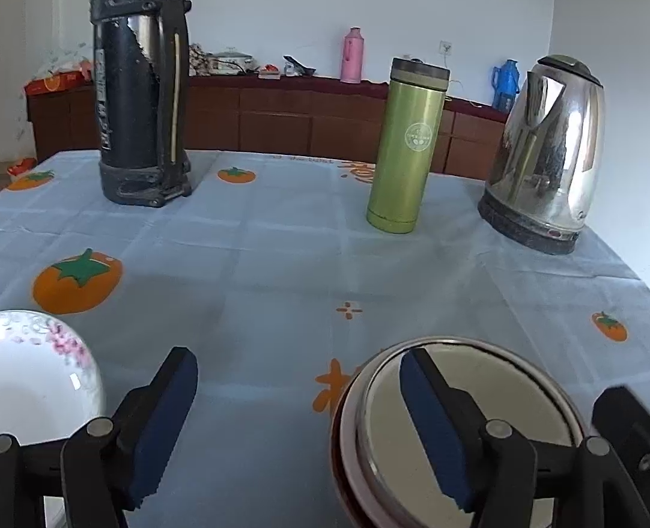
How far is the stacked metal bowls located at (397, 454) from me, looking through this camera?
11.6 cm
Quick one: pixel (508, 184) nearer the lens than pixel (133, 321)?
Nope
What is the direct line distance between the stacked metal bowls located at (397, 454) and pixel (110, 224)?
36.5 cm
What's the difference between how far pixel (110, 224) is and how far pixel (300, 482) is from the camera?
18.4 cm
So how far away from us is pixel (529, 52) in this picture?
197.9 cm
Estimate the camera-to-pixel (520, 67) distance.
204.5 cm
